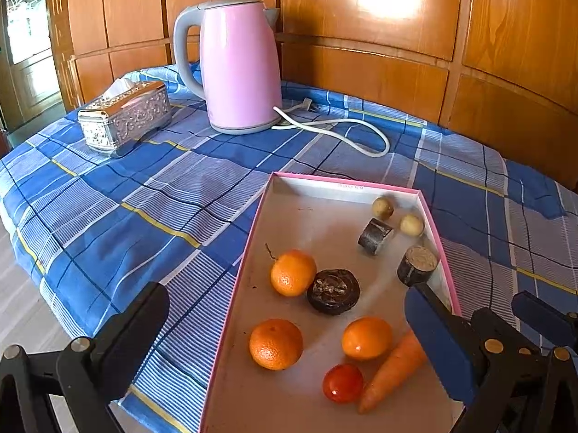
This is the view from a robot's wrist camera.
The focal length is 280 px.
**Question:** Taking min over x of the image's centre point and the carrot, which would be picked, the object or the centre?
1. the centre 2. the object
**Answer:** 1

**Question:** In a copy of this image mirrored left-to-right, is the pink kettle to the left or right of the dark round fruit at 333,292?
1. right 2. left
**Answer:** 1

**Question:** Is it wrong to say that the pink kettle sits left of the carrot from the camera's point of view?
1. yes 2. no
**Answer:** 2

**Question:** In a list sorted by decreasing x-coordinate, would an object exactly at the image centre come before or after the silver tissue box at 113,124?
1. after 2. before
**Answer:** 2

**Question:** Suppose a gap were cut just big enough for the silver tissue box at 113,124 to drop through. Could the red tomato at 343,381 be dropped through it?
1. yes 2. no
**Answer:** 1

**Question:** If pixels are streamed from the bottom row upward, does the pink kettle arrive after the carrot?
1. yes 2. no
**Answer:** 1

